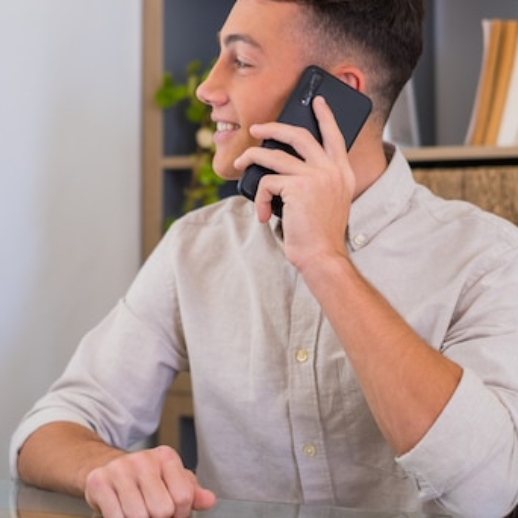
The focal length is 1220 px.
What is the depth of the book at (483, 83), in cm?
212.1
